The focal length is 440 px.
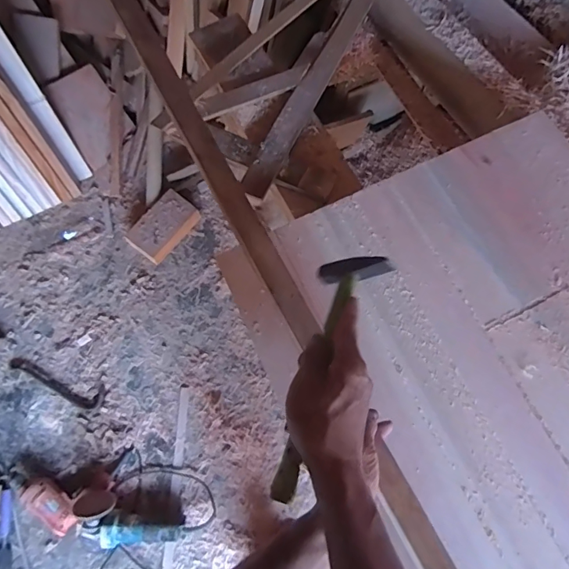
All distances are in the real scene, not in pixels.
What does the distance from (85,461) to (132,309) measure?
433mm

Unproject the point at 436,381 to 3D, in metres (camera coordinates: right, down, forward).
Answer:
(0.207, 0.130, 0.588)

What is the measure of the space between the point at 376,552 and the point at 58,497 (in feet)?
3.80

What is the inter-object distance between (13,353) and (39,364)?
84 millimetres

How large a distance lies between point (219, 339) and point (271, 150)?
75.0cm

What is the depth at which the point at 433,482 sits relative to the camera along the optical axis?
0.56 meters

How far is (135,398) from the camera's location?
51.72 inches

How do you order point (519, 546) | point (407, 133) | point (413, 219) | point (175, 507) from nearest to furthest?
point (519, 546) → point (413, 219) → point (175, 507) → point (407, 133)

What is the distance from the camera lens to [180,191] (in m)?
1.48

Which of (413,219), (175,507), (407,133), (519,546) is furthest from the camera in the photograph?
(407,133)

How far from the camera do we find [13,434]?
128.7 centimetres

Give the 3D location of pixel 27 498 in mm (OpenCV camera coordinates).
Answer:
(-655, 544, 1199)

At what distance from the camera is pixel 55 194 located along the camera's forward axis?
146.5cm

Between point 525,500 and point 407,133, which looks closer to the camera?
point 525,500

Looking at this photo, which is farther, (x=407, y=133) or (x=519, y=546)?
(x=407, y=133)

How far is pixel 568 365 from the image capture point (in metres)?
0.58

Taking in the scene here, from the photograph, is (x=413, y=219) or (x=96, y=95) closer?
(x=413, y=219)

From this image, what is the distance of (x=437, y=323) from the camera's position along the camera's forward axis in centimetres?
61.0

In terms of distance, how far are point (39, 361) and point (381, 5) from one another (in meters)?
1.34

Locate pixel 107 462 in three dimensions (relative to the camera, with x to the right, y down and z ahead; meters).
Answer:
(-0.480, 0.484, 1.262)

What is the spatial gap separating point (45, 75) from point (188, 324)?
3.020 ft

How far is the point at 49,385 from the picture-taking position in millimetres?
1336

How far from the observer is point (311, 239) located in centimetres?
65.7
